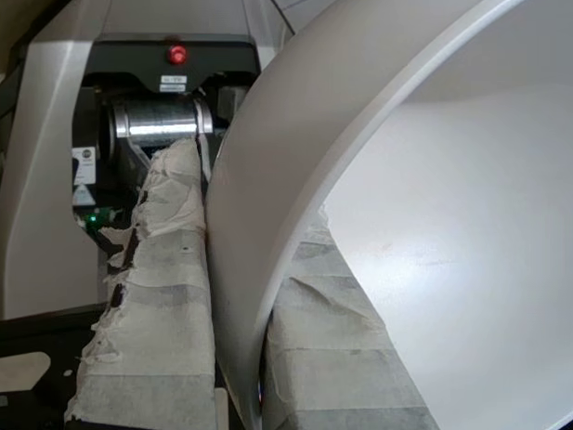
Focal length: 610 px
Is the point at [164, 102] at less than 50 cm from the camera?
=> no
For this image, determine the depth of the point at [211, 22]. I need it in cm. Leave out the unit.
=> 89.4
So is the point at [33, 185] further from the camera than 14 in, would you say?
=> yes
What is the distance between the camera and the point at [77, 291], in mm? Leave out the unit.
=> 924
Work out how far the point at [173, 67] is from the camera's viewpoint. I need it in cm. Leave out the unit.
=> 87.9
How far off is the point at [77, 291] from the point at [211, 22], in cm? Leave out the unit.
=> 46.6
